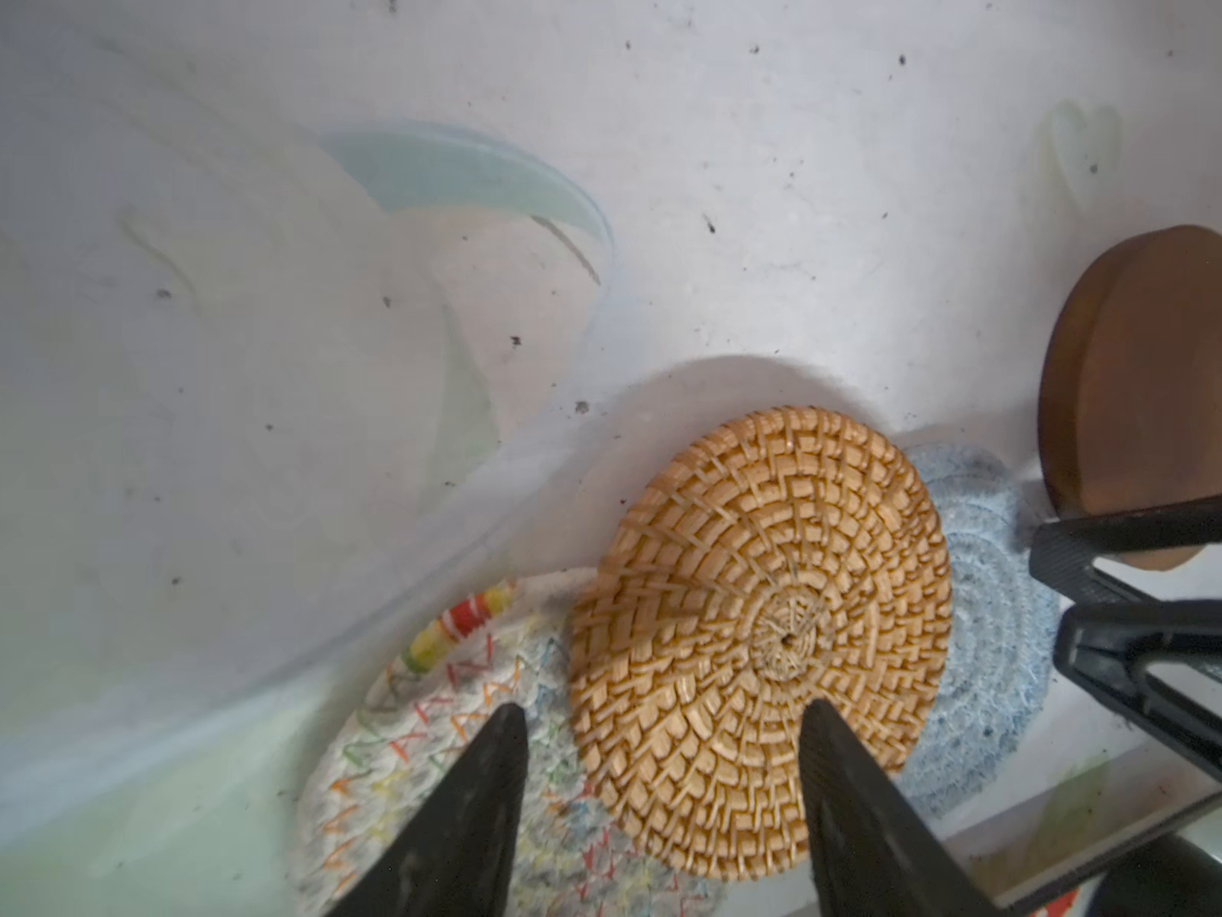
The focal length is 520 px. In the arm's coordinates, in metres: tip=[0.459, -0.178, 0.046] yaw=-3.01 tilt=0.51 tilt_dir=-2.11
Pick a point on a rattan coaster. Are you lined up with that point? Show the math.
Rattan coaster: at (762, 634)
Going straight down, the gripper lands at: (633, 687)
Gap right in the image ≈ 0.034 m
Gap up in the image ≈ 0.005 m
Image right, in the arm's axes = (cos(yaw), sin(yaw)) = (cos(-3.01), sin(-3.01)) = (-0.991, -0.131)
Image up, in the arm's axes = (-sin(yaw), cos(yaw)) = (0.131, -0.991)
Move = gap right × image right + gap up × image up = 0.034 × (-0.991, -0.131) + 0.005 × (0.131, -0.991) = (-0.033, -0.009) m
Goal = tip + move = (0.459, -0.178) + (-0.033, -0.009) = (0.426, -0.187) m
Distance to move = √((-0.033)² + (-0.009)²) = 0.034 m
Lined up (within 0.02 m)? 0.034 ≥ 0.02, so no
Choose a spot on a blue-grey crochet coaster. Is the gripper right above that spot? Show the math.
Blue-grey crochet coaster: at (983, 634)
Going straight down, the gripper lands at: (633, 687)
Gap right in the image ≈ 0.117 m
Gap up in the image ≈ -0.010 m, after correcting for the viewing angle (in raw pixels, the point is above the landing spot)
Image right, in the arm's axes = (cos(yaw), sin(yaw)) = (cos(-3.01), sin(-3.01)) = (-0.991, -0.131)
Image up, in the arm's axes = (-sin(yaw), cos(yaw)) = (0.131, -0.991)
Move = gap right × image right + gap up × image up = 0.117 × (-0.991, -0.131) + (-0.010) × (0.131, -0.991) = (-0.117, -0.005) m
Goal = tip + move = (0.459, -0.178) + (-0.117, -0.005) = (0.342, -0.183) m
Distance to move = √((-0.117)² + (-0.005)²) = 0.117 m
Lined up (within 0.02 m)? 0.117 ≥ 0.02, so no
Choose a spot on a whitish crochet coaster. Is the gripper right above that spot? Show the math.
Whitish crochet coaster: at (427, 755)
Going straight down, the gripper lands at: (633, 687)
Gap right in the image ≈ -0.042 m
Gap up in the image ≈ -0.012 m
Image right, in the arm's axes = (cos(yaw), sin(yaw)) = (cos(-3.01), sin(-3.01)) = (-0.991, -0.131)
Image up, in the arm's axes = (-sin(yaw), cos(yaw)) = (0.131, -0.991)
Move = gap right × image right + gap up × image up = -0.042 × (-0.991, -0.131) + (-0.012) × (0.131, -0.991) = (0.040, 0.017) m
Goal = tip + move = (0.459, -0.178) + (0.040, 0.017) = (0.499, -0.161) m
Distance to move = √(0.040² + 0.017²) = 0.043 m
Lined up (within 0.02 m)? 0.043 ≥ 0.02, so no
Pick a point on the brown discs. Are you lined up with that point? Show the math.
Brown discs: at (1157, 380)
Going straight down, the gripper lands at: (633, 687)
Gap right in the image ≈ 0.182 m
Gap up in the image ≈ 0.064 m
Image right, in the arm's axes = (cos(yaw), sin(yaw)) = (cos(-3.01), sin(-3.01)) = (-0.991, -0.131)
Image up, in the arm's axes = (-sin(yaw), cos(yaw)) = (0.131, -0.991)
Move = gap right × image right + gap up × image up = 0.182 × (-0.991, -0.131) + 0.064 × (0.131, -0.991) = (-0.172, -0.087) m
Goal = tip + move = (0.459, -0.178) + (-0.172, -0.087) = (0.287, -0.265) m
Distance to move = √((-0.172)² + (-0.087)²) = 0.193 m
Lined up (within 0.02 m)? 0.193 ≥ 0.02, so no
